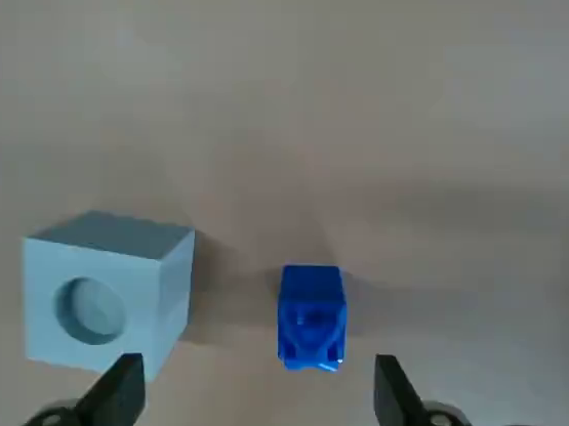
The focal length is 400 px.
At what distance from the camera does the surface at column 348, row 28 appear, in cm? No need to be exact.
About 28 centimeters
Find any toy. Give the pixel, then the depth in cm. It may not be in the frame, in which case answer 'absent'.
column 312, row 316, 25 centimeters
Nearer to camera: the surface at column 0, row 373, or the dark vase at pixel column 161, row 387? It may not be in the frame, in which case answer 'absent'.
absent
